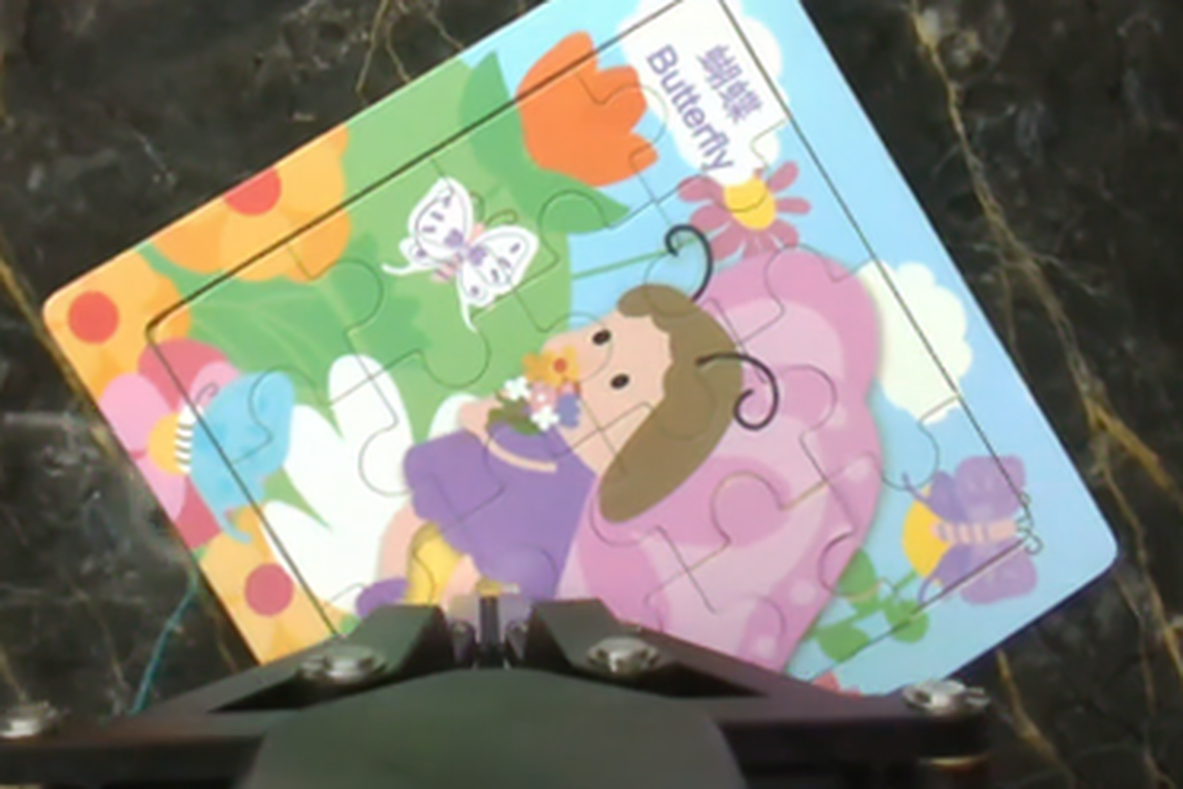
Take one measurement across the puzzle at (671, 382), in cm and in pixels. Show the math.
Real size ~ 14.6 cm
Edge pixels: (248, 635), (929, 229)
Size in pixels = sqrt((929 - 248)**2 + (635 - 229)**2) = 793 px
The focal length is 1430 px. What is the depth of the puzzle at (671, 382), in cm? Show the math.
Distance from the camera = focal length * real size / size in pixels = 1430 * 14.6 / 793 = 26.3 cm
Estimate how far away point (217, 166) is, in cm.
26.1
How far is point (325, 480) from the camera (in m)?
0.26
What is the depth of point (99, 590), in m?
0.26
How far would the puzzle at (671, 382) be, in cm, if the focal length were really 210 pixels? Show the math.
Distance from the camera = focal length * real size / size in pixels = 210 * 14.6 / 793 = 3.9 cm
